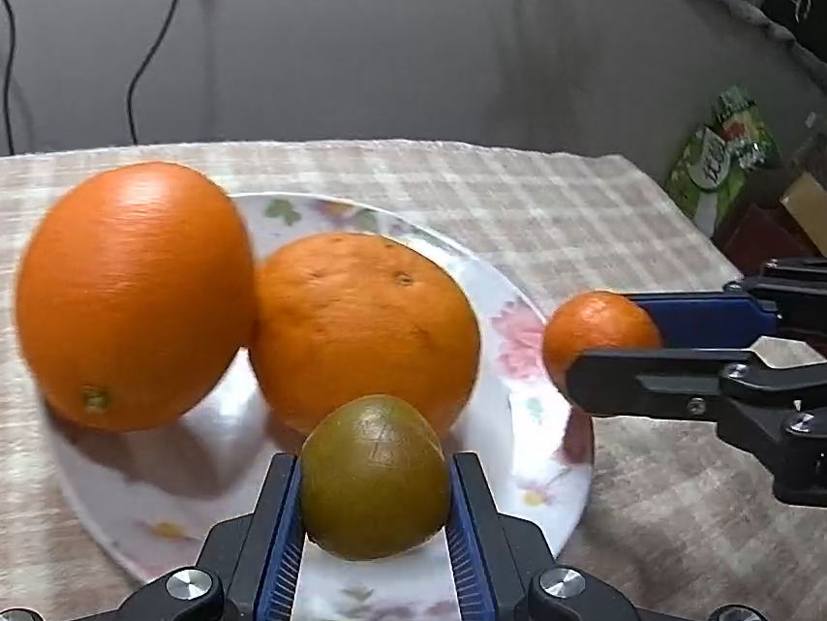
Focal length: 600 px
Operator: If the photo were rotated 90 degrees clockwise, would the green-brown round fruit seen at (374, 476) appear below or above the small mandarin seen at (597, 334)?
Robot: above
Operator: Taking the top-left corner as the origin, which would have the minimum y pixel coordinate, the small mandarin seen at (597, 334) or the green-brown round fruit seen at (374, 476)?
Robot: the small mandarin
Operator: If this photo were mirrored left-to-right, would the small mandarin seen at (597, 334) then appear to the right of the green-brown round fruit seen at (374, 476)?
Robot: no
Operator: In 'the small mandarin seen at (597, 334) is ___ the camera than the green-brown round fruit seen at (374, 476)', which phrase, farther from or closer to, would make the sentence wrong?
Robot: closer to
